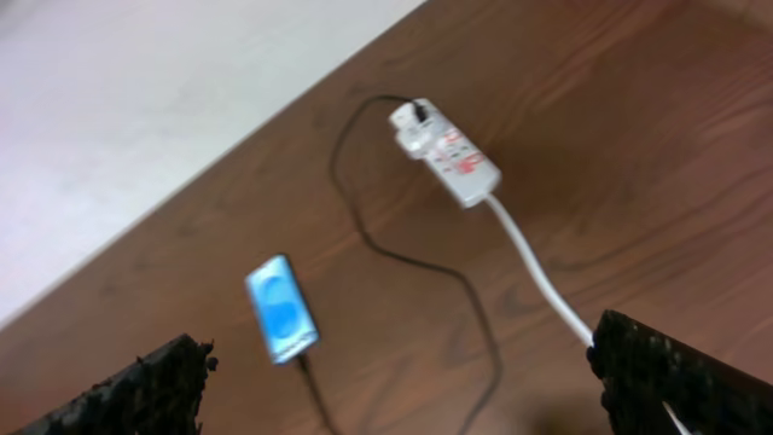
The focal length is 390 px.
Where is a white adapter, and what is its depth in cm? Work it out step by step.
Position in the image: (430, 139)
Edges: (429, 165), (461, 133)
Span in the image = sqrt((461 - 429)**2 + (165 - 133)**2) = 45 px
Real span ~ 6.9 cm
Distance = focal length * real span / span in the image = 390 * 6.9 / 45 = 59.8 cm
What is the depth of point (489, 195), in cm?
53.9
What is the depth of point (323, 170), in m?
0.674
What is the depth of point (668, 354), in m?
0.073
